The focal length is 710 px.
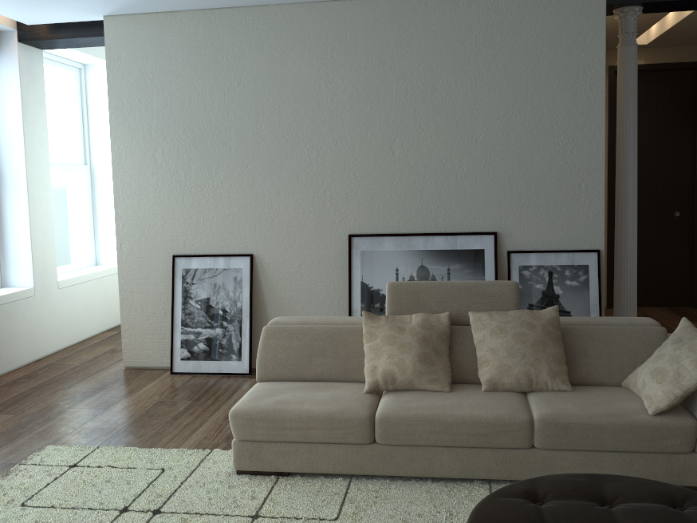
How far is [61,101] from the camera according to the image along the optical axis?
7.67 metres

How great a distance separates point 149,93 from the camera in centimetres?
588

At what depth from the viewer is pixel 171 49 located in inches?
229

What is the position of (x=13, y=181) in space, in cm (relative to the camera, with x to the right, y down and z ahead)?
(-306, -73, 645)

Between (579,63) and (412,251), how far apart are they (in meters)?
1.91

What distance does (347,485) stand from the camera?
3.61 m

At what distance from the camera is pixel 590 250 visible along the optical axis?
5481mm

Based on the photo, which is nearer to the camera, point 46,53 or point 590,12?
point 590,12

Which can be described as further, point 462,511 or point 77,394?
point 77,394

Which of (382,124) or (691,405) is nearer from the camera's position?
(691,405)

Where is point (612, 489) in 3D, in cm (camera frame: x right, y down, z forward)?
(101, 87, 271)

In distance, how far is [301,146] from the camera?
5.74 meters

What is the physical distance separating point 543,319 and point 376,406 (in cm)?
107

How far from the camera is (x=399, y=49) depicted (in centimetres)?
554

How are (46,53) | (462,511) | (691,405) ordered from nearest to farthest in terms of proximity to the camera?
(462,511) → (691,405) → (46,53)

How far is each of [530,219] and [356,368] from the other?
2.18m

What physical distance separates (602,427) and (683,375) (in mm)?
473

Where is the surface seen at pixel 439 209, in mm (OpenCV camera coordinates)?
(728, -414, 5633)

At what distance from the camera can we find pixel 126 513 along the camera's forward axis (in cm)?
337

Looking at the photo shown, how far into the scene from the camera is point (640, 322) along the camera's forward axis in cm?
412

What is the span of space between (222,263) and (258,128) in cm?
116

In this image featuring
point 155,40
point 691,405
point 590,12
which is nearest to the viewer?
point 691,405

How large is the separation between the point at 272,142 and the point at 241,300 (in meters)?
1.33
